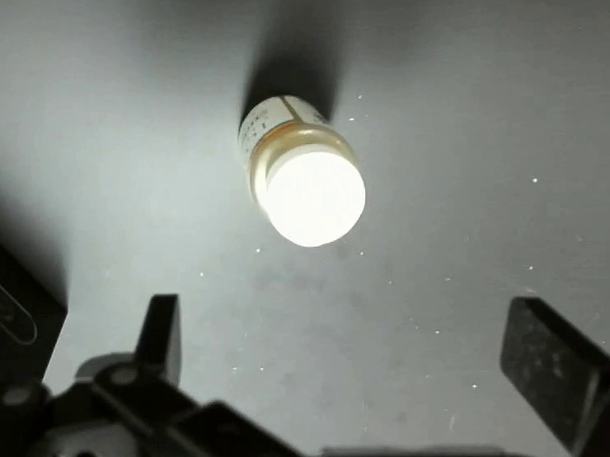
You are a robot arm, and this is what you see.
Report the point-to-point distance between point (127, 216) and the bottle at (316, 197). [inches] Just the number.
6.1

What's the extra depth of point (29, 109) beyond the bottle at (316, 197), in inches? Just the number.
3.1

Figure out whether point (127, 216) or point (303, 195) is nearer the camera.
point (303, 195)

